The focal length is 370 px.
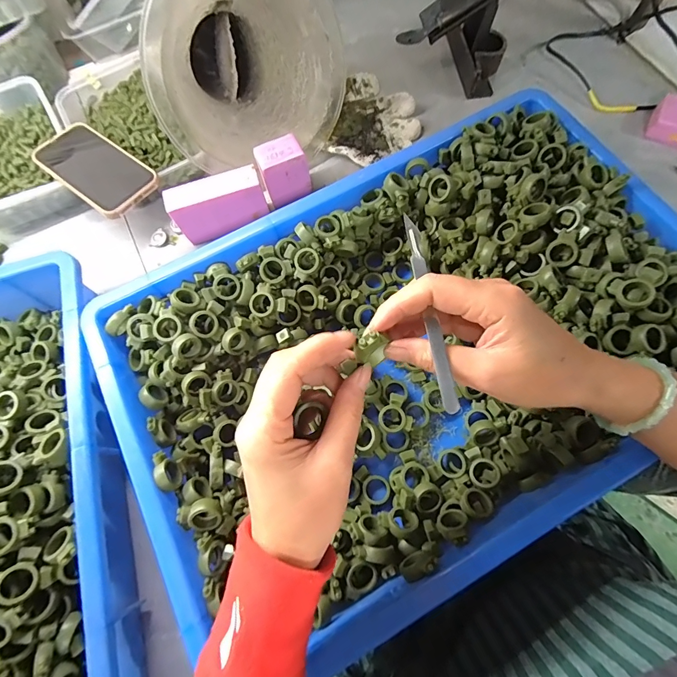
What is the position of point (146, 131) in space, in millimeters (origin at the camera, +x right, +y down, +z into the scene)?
(-263, -283, 502)

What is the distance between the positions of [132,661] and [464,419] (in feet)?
1.188

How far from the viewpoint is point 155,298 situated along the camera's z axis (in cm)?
36.9

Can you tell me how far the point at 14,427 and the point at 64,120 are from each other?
0.411 metres

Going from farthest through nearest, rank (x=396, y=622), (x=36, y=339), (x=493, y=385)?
1. (x=36, y=339)
2. (x=396, y=622)
3. (x=493, y=385)

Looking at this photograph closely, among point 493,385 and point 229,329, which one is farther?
point 229,329

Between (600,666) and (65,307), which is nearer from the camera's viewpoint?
(600,666)

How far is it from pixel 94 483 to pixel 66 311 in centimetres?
16.8

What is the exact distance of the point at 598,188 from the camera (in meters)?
0.373

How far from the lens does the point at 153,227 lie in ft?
1.592

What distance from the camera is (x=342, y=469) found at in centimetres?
21.3

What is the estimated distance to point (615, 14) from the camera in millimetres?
572

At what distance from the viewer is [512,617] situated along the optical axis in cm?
31.7

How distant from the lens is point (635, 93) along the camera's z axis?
52.0cm

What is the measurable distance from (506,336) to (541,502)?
178 mm

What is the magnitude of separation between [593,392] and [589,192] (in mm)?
261

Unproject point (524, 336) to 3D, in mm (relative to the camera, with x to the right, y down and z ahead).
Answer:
(106, -1, 210)

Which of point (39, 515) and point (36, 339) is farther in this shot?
point (36, 339)

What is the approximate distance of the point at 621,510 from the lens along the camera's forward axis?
1014 millimetres

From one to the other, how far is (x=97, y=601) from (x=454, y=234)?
0.446 m

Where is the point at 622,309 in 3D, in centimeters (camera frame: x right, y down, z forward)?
(25.6, -2.6, 33.1)

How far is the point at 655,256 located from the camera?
337 millimetres

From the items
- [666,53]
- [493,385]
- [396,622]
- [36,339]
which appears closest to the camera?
[493,385]
